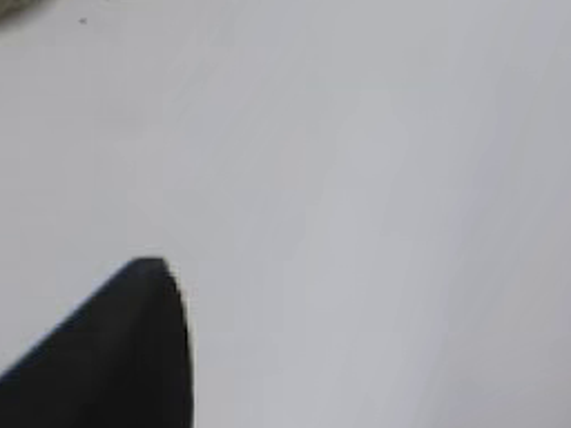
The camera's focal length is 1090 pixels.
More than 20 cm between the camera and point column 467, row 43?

yes

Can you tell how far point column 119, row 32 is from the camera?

Point column 119, row 32 is at a depth of 36.7 cm.

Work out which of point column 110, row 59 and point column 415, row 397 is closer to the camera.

Looking at point column 110, row 59 and point column 415, row 397, what sits nearer the lens is point column 415, row 397.

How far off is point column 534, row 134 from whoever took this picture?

The range from the camera to point column 534, row 134 is 33.1 cm.

